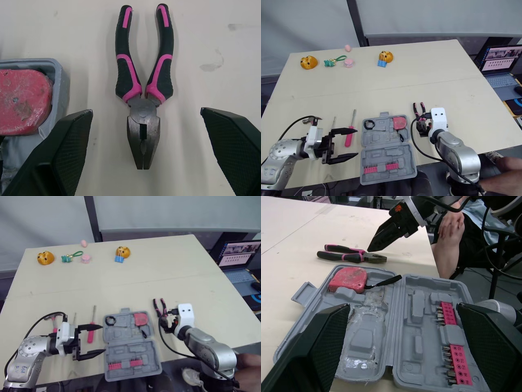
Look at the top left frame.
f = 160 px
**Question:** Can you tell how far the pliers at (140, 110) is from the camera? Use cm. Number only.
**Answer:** 13.4

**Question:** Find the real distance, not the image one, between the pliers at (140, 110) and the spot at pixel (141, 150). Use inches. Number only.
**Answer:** 1.3

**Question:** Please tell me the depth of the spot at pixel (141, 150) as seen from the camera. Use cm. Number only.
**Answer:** 12.5

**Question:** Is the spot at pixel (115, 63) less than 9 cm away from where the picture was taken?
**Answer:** no

